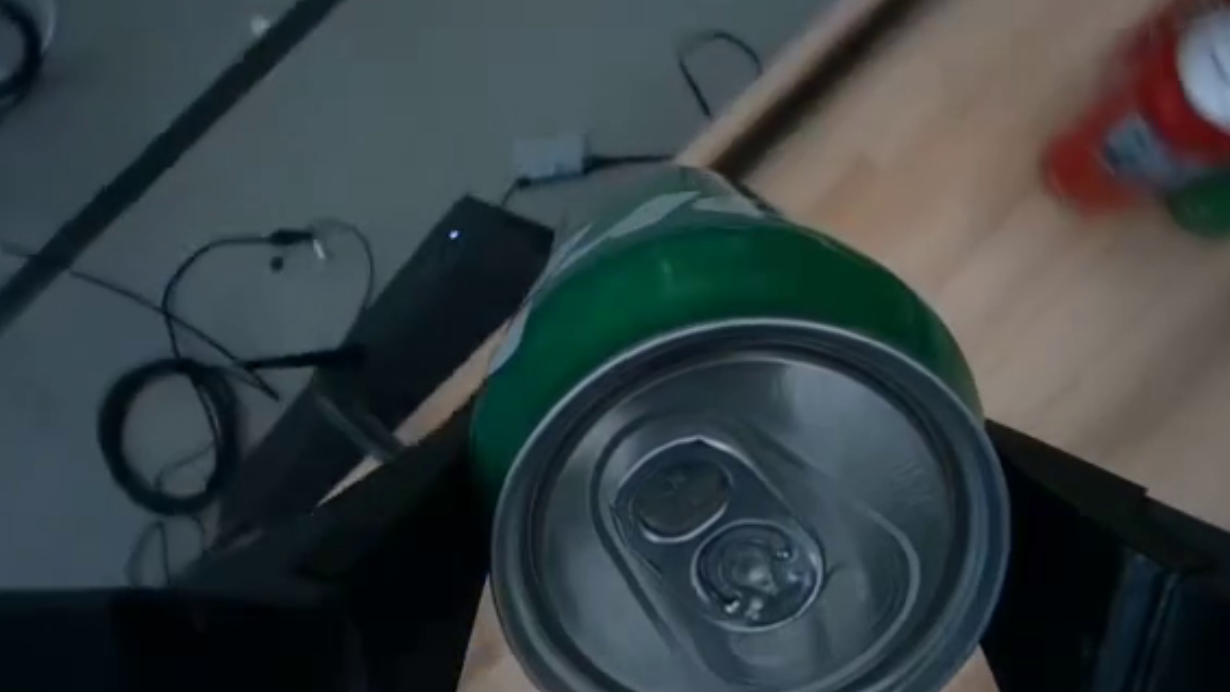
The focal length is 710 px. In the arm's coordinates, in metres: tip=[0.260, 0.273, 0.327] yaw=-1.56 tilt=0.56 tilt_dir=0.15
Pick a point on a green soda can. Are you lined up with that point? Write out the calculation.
Green soda can: pixel (726, 447)
Where the gripper would land: (697, 445)
Offset right in the image ≈ 0.003 m
Offset up in the image ≈ -0.002 m
Image right, in the arm's axes = (cos(yaw), sin(yaw)) = (cos(-1.56), sin(-1.56)) = (0.011, -1.000)
Image up, in the arm's axes = (-sin(yaw), cos(yaw)) = (1.000, 0.011)
Move = offset right * image right + offset up * image up = 0.003 * (0.011, -1.000) + (-0.002) * (1.000, 0.011) = (-0.002, -0.003) m
Target = tip + move = (0.260, 0.273) + (-0.002, -0.003) = (0.258, 0.270) m
Length of the move = sqrt((-0.002)^2 + (-0.003)^2) = 0.004 m
Lined up (within 0.02 m)? 0.004 < 0.02, so yes
